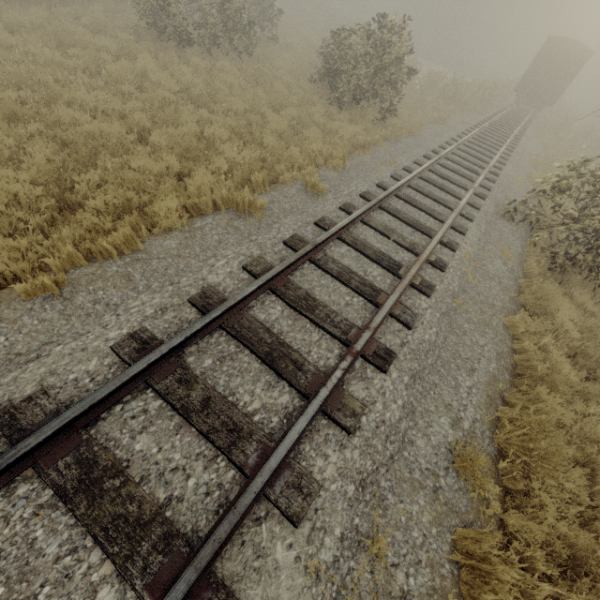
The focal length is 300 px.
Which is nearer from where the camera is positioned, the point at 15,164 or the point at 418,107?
the point at 15,164

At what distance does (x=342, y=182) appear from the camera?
770 cm

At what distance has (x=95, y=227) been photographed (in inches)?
187

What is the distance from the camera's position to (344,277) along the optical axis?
191 inches

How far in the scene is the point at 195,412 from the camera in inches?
114

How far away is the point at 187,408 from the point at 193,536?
101 cm

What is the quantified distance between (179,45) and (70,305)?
46.6ft

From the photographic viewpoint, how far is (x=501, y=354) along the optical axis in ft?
16.5

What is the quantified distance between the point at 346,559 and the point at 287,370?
5.76ft

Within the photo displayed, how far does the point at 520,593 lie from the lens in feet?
10.3

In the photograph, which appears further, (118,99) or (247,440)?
(118,99)

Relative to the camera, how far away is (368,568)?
8.21 feet

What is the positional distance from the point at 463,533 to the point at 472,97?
2749 cm

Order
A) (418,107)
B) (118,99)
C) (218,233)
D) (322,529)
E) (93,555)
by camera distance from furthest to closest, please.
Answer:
(418,107) → (118,99) → (218,233) → (322,529) → (93,555)

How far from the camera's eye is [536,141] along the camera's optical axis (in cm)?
1953

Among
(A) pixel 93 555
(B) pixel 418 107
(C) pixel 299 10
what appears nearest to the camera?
(A) pixel 93 555

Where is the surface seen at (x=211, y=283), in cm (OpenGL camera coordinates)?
(-121, 22, -411)

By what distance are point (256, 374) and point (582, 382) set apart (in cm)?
642

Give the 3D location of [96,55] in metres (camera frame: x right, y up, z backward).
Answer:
(-6.24, 7.47, -9.18)

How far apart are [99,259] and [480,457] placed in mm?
5299

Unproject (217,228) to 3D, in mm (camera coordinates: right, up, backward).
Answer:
(-1410, 1233, -5156)

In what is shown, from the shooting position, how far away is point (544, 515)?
3705 millimetres
